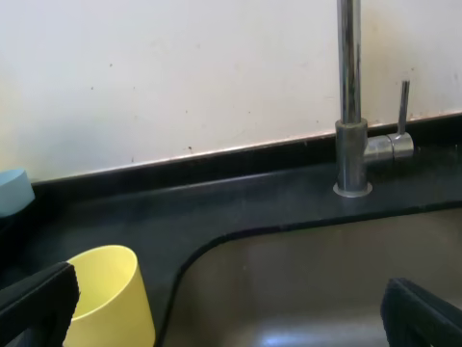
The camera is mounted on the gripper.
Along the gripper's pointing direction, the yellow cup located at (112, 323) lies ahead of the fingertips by 71mm.
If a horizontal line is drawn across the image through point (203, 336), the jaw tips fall above it.
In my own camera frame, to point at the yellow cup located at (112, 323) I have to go down.
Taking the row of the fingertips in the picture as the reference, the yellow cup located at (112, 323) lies below it.
